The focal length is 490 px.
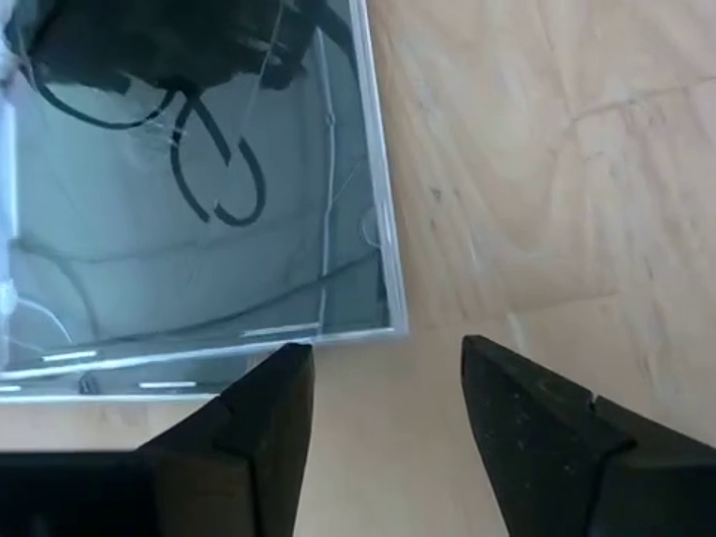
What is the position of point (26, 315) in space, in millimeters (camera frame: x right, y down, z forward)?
(-106, 15, 149)

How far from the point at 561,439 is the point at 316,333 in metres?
0.079

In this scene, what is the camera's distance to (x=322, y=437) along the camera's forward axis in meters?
0.134

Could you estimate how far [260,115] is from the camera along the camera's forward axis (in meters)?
0.142

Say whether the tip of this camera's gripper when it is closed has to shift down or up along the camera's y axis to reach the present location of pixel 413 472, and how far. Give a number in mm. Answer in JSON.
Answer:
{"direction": "down", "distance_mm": 34}

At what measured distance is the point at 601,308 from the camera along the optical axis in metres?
0.117

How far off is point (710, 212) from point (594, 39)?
1.99 inches

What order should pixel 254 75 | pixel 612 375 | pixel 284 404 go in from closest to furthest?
pixel 284 404 → pixel 612 375 → pixel 254 75

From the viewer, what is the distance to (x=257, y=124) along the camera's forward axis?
14.2 centimetres

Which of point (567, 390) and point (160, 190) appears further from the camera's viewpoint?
point (160, 190)

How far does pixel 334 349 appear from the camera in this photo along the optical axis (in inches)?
5.33

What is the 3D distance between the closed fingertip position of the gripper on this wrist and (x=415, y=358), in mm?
22

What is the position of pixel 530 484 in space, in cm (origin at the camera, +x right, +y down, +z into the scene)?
(2.7, 3.4, 7.7)

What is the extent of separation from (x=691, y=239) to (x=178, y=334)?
13.7 centimetres

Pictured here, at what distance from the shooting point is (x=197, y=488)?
41 mm

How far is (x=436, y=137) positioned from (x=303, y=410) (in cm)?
8.2

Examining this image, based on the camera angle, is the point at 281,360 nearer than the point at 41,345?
Yes

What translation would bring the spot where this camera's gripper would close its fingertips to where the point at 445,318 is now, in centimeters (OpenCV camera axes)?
(1.6, -0.6, 1.8)

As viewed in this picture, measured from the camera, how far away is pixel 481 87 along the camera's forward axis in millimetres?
130

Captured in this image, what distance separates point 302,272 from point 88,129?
0.284 ft

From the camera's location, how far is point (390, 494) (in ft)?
0.419

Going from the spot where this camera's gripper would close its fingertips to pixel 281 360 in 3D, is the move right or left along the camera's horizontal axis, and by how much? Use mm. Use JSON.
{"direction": "left", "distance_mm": 21}

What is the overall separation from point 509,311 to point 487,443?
4.1cm

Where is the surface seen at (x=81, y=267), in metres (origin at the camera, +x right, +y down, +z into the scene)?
(-0.088, 0.000, 0.149)

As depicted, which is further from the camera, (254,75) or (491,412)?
(254,75)

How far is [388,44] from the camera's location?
13.9cm

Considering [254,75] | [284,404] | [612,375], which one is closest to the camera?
[284,404]
